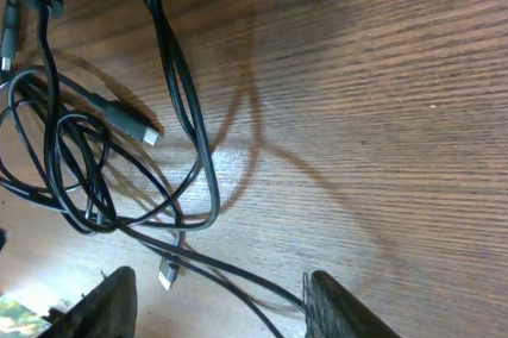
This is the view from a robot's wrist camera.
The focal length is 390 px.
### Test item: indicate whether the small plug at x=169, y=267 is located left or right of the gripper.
left

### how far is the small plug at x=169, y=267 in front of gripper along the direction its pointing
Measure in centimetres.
13.2cm

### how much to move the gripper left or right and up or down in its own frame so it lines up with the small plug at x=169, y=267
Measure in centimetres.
3.8cm to the left / 11.2cm down

